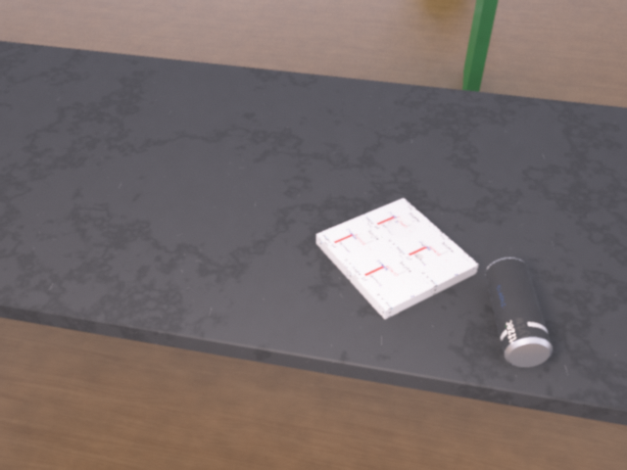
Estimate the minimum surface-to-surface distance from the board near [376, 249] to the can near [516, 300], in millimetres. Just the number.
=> 21
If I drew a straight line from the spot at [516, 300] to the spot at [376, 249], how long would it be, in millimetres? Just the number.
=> 198
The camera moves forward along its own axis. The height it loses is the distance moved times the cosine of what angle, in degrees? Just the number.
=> 47
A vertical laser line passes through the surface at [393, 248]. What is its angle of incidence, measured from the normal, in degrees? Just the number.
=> 0
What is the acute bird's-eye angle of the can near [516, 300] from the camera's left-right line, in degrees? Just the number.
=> 89
